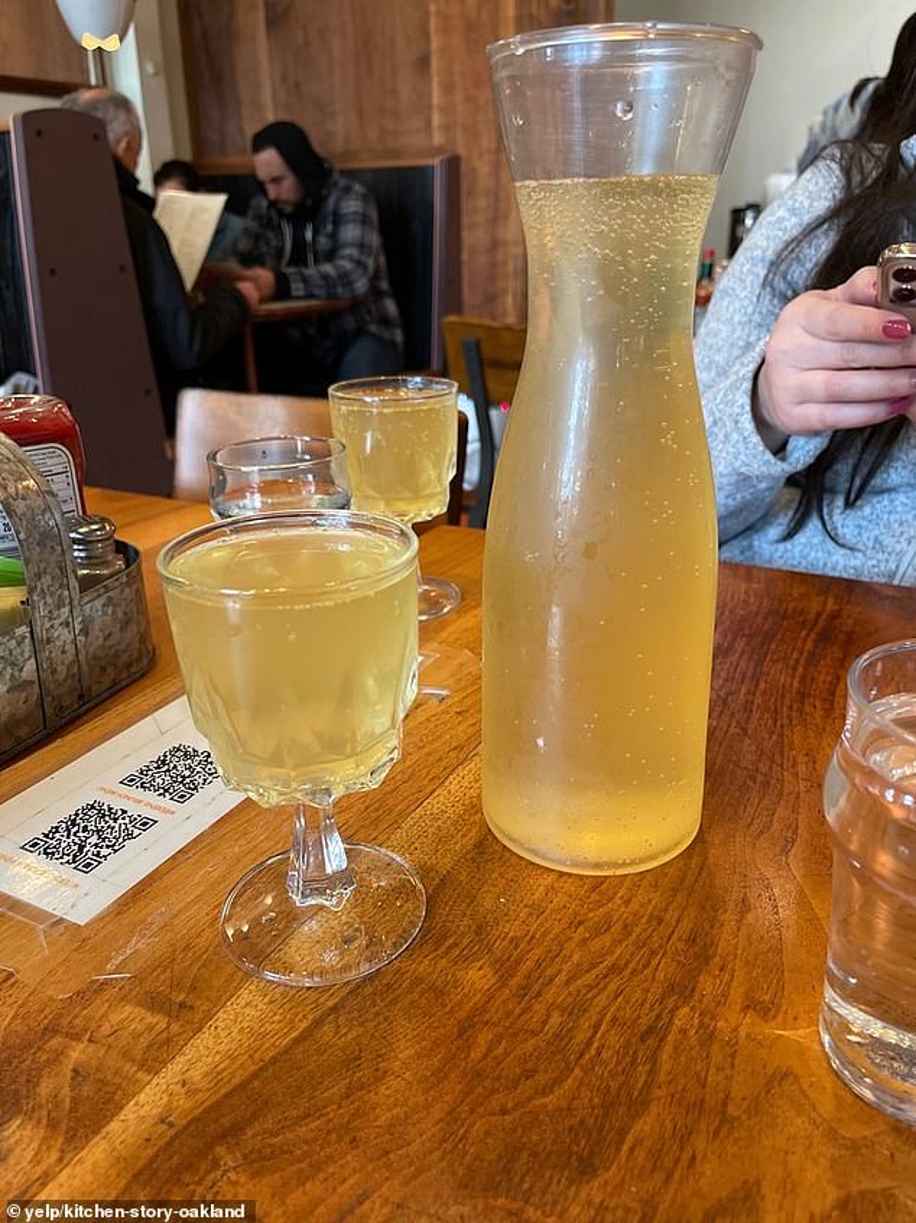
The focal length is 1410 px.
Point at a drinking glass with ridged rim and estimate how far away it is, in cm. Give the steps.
Position in the image: (302, 722)
Edges: (285, 514), (328, 982)
Size in pixels = sqrt((328 - 285)**2 + (982 - 514)**2) = 470 px
True size ~ 14.9 cm
Distance = focal length * true size / size in pixels = 1410 * 14.9 / 470 = 44.7 cm
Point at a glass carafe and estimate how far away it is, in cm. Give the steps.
Position in the image: (604, 446)
Edges: (587, 868), (621, 31)
Size in pixels = sqrt((621 - 587)**2 + (868 - 31)**2) = 838 px
True size ~ 27.2 cm
Distance = focal length * true size / size in pixels = 1410 * 27.2 / 838 = 45.8 cm
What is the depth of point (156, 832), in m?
0.50
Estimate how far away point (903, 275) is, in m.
0.57
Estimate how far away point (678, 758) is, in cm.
47.2
